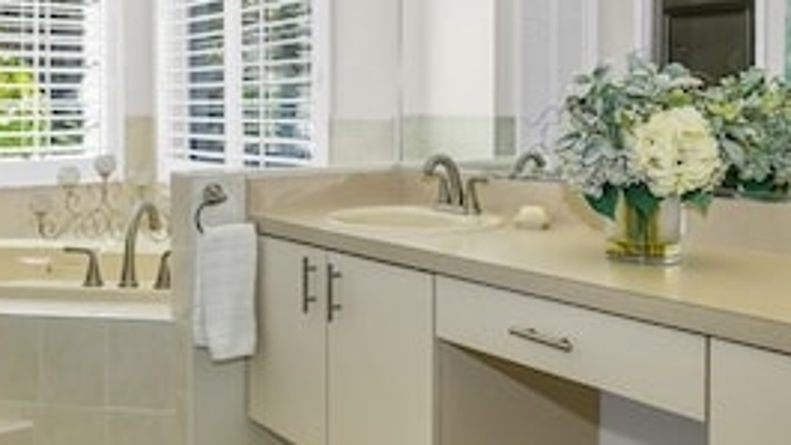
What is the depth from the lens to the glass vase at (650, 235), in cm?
166.4
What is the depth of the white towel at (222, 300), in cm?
230.5
